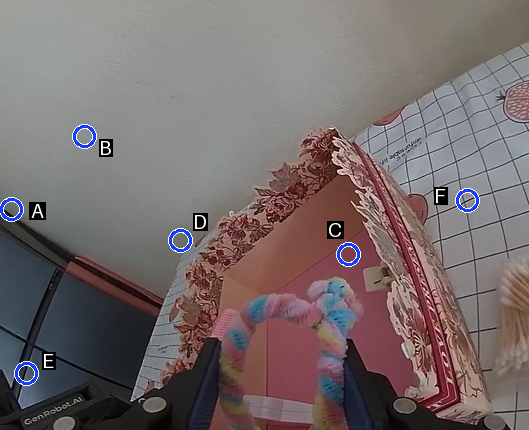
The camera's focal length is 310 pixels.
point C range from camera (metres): 0.330
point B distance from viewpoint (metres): 0.712
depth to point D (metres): 1.016
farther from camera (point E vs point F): point E
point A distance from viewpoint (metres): 1.242
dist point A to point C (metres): 1.682
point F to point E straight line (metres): 1.693
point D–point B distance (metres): 0.470
